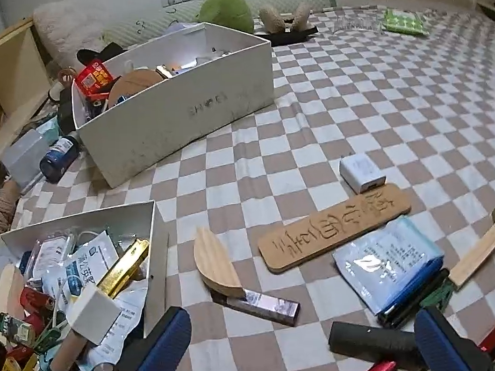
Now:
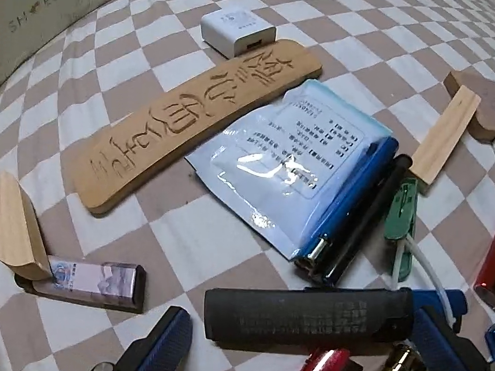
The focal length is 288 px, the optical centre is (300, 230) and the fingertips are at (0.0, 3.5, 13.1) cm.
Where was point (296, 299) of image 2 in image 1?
[374, 331]
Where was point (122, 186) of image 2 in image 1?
[293, 261]
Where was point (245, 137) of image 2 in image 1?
[362, 248]
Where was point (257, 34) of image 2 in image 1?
[375, 181]
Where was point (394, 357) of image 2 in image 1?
out of view
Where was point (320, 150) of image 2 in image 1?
[401, 262]
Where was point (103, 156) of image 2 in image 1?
[281, 241]
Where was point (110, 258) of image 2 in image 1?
[281, 296]
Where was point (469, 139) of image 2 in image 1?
out of view
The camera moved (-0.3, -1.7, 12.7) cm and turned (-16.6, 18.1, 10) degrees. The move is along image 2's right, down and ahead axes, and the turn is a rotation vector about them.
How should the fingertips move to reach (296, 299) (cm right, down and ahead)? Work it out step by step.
Same point in image 1: (374, 331)
Lens distortion: too large to triangulate
Estimated depth ≈ 10.4 cm
Right of the camera = (x - centre x) × depth / focal length = (296 - 300) × 10.4 / 288 = -0.1 cm
Down from the camera = (y - centre y) × depth / focal length = (299 - 230) × 10.4 / 288 = 2.5 cm
From the fingertips = (right, down, depth) - fingertips = (-0.1, 2.5, 10.4) - (0.0, 3.5, 13.1) = (-0.1, -1.0, -2.7) cm
Is that point where the fingertips would close? maybe
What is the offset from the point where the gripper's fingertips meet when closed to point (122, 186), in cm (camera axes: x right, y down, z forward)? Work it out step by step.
Same point in image 1: (293, 261)
Lens distortion: too large to triangulate
Estimated depth ≈ 11.9 cm
Right of the camera ≈ -8.6 cm
Down from the camera ≈ -2.1 cm
From the fingertips = (right, down, depth) - fingertips = (-8.6, -2.1, 11.9) - (0.0, 3.5, 13.1) = (-8.6, -5.6, -1.2) cm
Is that point where the fingertips would close? no
